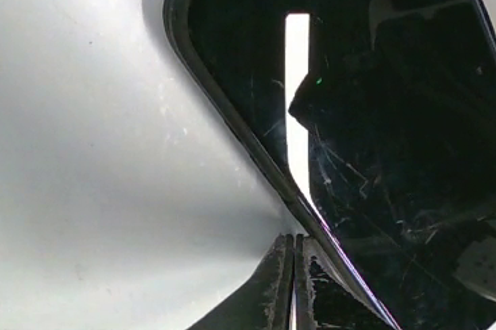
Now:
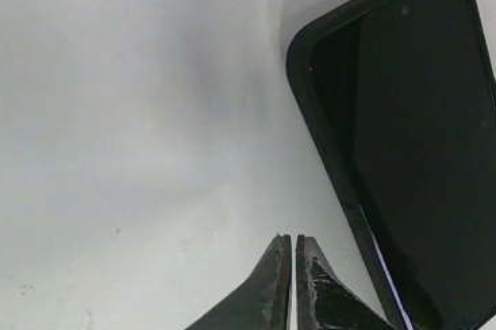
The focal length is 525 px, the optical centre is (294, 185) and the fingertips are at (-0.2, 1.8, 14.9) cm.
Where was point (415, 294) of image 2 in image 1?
[399, 292]
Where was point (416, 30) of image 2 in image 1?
out of view
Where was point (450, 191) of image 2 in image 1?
[438, 161]
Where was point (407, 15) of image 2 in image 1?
out of view
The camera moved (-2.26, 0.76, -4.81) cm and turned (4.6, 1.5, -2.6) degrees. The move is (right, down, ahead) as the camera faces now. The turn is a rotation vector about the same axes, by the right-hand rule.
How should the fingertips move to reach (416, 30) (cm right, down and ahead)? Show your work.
Same point in image 1: out of view, so can't triangulate
Estimated depth: about 18.0 cm
Right of the camera = (x - centre x) * depth / focal length = (416 - 294) * 18.0 / 525 = 4.2 cm
Down from the camera = (y - centre y) * depth / focal length = (30 - 185) * 18.0 / 525 = -5.3 cm
From the fingertips = (right, down, depth) - fingertips = (4.2, -5.3, 18.0) - (-0.2, 1.8, 14.9) = (4.4, -7.1, 3.1) cm
Between the fingers? no
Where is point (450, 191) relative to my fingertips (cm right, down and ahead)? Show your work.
Same point in image 1: (438, 161)
Lens distortion: small
With the camera's turn undone = (438, 161) rotated by (-4.6, -1.5, 2.6) degrees = (423, 209)
Disparity in x = 423 - 450 = -27 px
Pixels from centre = 423 - 294 = 129 px
Depth = (focal length * move right - pixels from centre * move ahead) / disparity = (525 * (-2.26) - 129 * (-4.81)) / (-27) = (-1186.5 - (-620.49)) / (-27) = -566.01 / (-27) = 21.0 cm
Right of the camera = (x - centre x) * depth / focal length = (450 - 294) * 21.0 / 525 = 6.2 cm
Down from the camera = (y - centre y) * depth / focal length = (191 - 185) * 21.0 / 525 = 0.2 cm
From the fingertips = (right, down, depth) - fingertips = (6.2, 0.2, 21.0) - (-0.2, 1.8, 14.9) = (6.4, -1.6, 6.1) cm
Between the fingers? no
